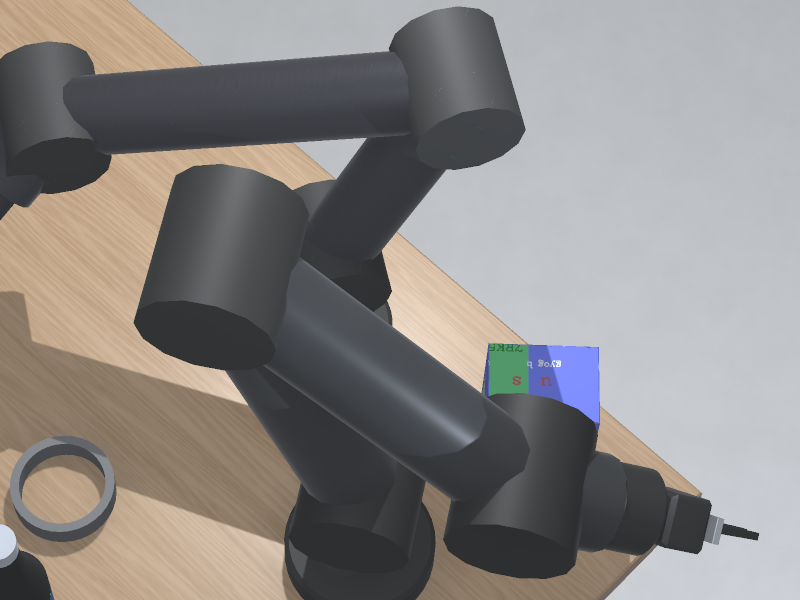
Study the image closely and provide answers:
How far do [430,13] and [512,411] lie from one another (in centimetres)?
31.5

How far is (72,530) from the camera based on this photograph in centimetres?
205.5

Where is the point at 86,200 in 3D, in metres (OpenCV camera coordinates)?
(-0.298, -0.094, 2.234)

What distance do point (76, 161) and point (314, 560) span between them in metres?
0.402

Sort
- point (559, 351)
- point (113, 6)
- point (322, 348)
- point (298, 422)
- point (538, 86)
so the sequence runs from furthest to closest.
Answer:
1. point (538, 86)
2. point (113, 6)
3. point (559, 351)
4. point (298, 422)
5. point (322, 348)

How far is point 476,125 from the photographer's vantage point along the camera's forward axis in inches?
70.80

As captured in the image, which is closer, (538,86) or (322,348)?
(322,348)

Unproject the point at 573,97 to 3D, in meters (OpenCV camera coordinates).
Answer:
(0.226, -0.264, 3.064)

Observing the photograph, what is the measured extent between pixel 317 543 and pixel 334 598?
0.369 feet

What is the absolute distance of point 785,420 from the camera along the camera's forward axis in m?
2.860

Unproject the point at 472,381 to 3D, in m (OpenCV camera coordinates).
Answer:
(0.067, 0.075, 2.159)

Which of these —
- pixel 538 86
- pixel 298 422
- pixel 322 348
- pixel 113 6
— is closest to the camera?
pixel 322 348

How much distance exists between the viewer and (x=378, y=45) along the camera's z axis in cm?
309.3

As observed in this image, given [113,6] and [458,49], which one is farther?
[113,6]

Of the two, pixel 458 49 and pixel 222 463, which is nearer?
pixel 458 49

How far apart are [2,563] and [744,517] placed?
3.969 ft

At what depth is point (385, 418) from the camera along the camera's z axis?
1692 millimetres

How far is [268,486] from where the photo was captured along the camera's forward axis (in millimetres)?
2105

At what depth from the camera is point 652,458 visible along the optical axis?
212.8 cm

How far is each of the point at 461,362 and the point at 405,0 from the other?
1.063 metres

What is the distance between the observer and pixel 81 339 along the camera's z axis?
216.7 cm

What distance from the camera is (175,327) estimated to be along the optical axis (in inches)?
63.72

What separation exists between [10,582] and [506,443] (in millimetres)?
424
